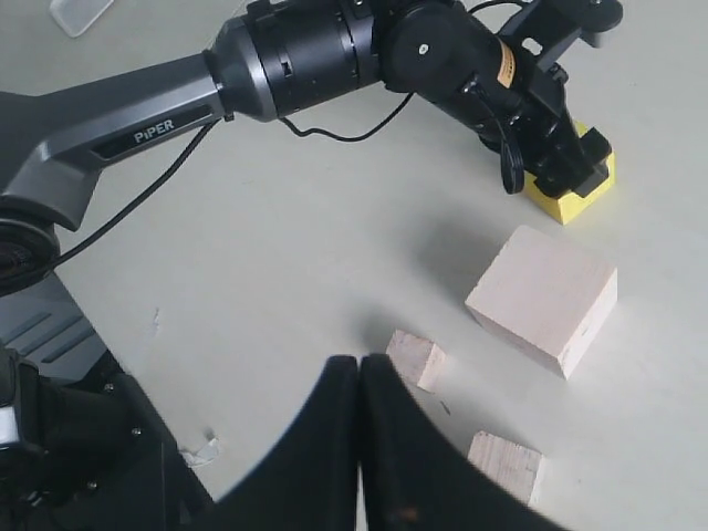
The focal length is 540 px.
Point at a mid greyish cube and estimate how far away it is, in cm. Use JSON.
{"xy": [507, 465], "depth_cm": 40.4}
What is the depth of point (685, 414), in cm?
41.2
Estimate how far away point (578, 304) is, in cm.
39.7
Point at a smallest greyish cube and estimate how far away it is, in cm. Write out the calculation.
Position in the image: (416, 357)
Endpoints: (387, 348), (438, 370)
Apparent size = √((438 − 387)² + (370 − 348)²) = 56 px
True size ≈ 4.9 cm
Depth = focal length × true size / apparent size = 540 × 4.9 / 56 = 47.2 cm
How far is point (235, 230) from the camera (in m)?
0.686
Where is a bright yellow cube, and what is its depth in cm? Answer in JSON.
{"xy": [576, 196], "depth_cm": 47.7}
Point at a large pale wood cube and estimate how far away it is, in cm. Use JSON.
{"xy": [541, 298], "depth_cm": 41.0}
